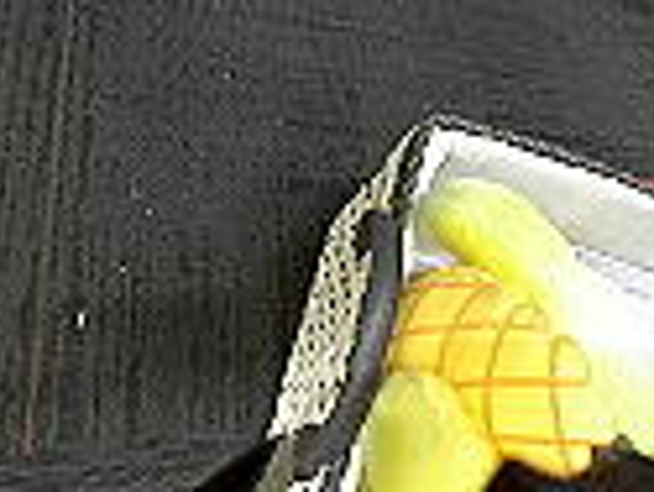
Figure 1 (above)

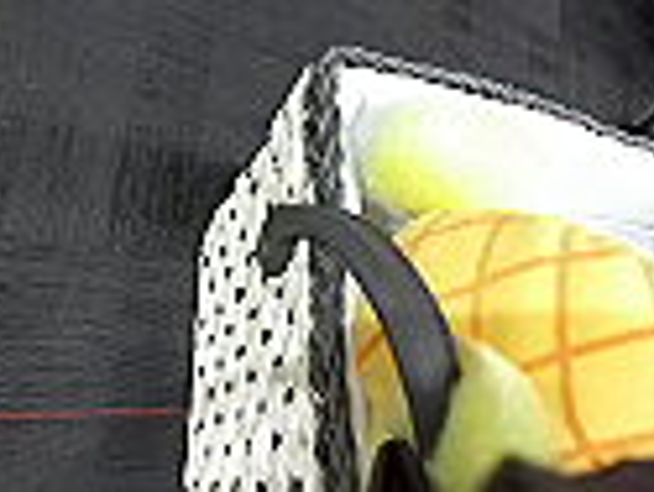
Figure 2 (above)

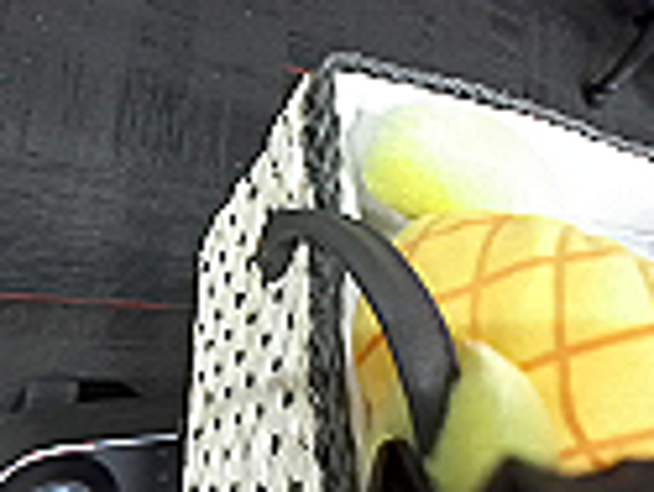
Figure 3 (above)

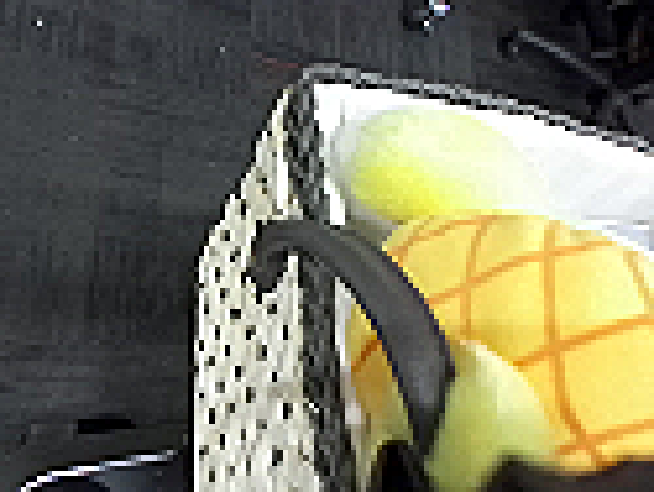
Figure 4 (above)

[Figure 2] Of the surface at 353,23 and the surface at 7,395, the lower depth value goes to the surface at 7,395.
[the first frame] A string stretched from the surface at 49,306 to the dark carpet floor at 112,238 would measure 67 millimeters.
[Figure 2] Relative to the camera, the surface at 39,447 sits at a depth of 526 millimeters.
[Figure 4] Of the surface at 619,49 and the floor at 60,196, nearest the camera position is the floor at 60,196.
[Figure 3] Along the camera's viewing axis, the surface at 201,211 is 759 millimeters out.
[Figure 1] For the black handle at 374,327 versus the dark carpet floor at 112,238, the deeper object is the dark carpet floor.
